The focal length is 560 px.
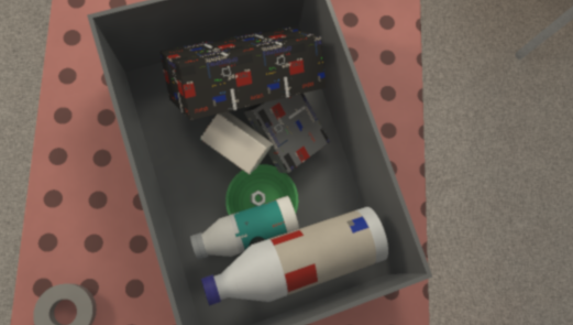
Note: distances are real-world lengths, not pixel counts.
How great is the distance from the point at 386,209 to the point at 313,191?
13.2 cm

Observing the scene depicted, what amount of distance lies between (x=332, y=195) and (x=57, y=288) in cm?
36.0

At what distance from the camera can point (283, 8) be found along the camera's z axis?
2.405 ft

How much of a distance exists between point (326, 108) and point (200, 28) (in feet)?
0.661

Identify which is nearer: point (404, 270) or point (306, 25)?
point (404, 270)

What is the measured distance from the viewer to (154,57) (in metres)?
0.758

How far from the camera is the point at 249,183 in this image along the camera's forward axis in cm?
74.8

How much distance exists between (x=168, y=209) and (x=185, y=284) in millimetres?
104

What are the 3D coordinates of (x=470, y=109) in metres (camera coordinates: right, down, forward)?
(0.579, -0.167, 1.735)

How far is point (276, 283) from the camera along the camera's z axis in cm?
59.7

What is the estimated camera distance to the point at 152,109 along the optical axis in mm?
766

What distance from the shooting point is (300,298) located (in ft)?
2.401

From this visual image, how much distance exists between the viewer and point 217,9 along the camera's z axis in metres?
0.679

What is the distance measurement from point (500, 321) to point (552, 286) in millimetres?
196

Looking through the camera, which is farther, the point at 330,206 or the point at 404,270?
the point at 330,206

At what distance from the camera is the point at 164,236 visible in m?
0.638

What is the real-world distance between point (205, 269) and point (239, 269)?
14.0 cm

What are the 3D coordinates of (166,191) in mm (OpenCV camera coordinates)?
(-157, 37, 746)

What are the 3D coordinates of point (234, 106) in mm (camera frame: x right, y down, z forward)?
(-58, -63, 631)

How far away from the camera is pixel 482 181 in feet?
5.553
